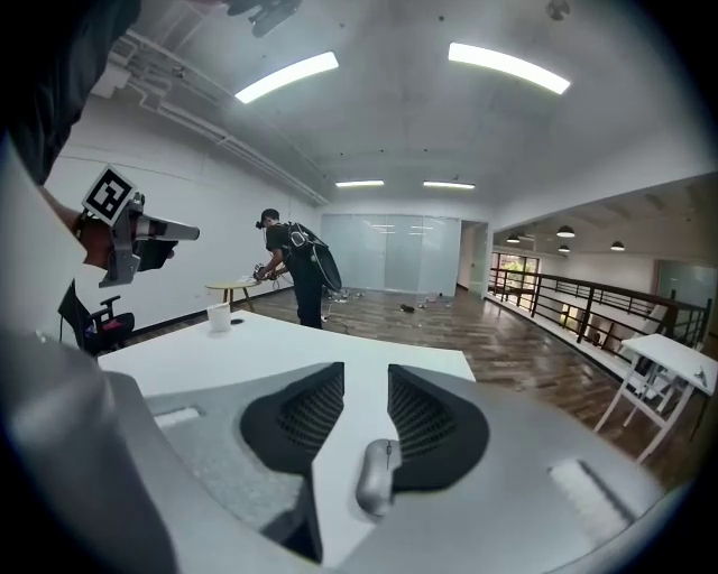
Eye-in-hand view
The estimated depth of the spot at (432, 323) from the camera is 2.478 m.
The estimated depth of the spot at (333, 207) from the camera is 4.638 m.
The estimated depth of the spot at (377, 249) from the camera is 4.601 m.
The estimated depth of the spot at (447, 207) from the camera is 4.072 m.
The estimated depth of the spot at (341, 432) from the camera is 0.195 m.
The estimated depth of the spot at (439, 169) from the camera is 3.553 m.
